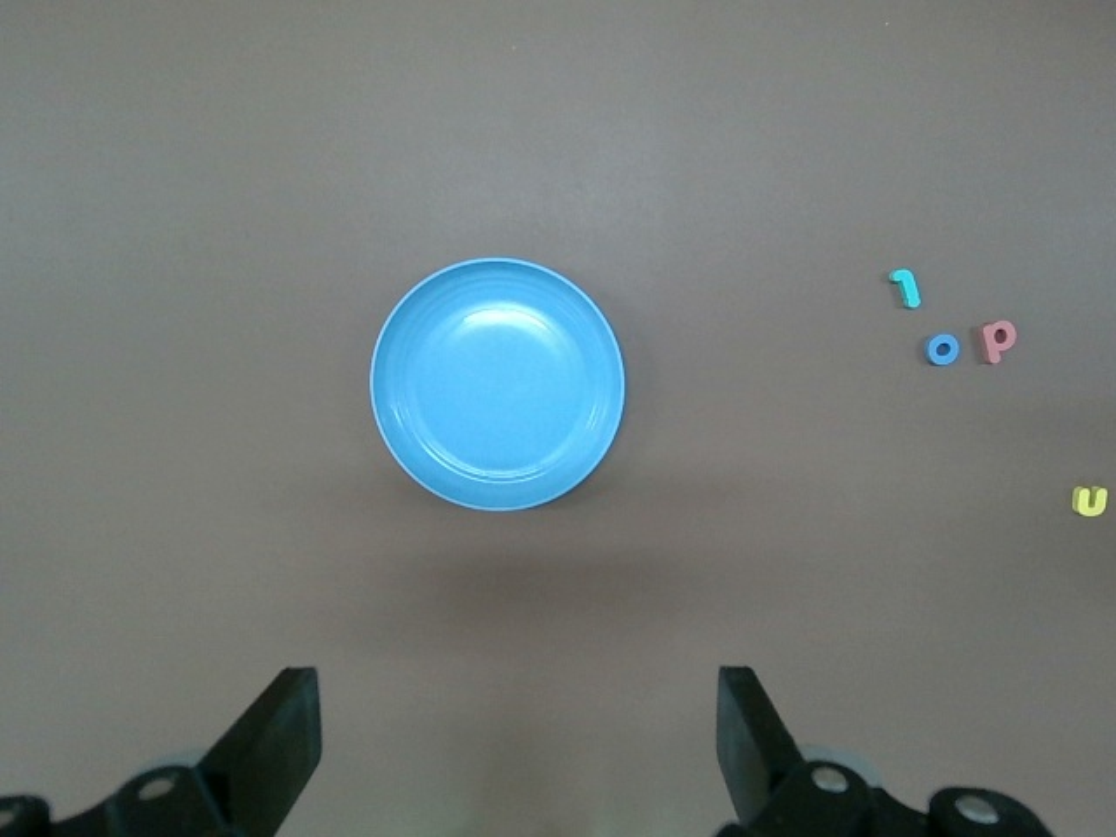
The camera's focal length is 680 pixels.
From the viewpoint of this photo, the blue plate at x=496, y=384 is 54.3 centimetres away.
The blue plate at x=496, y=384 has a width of 19.8 centimetres.
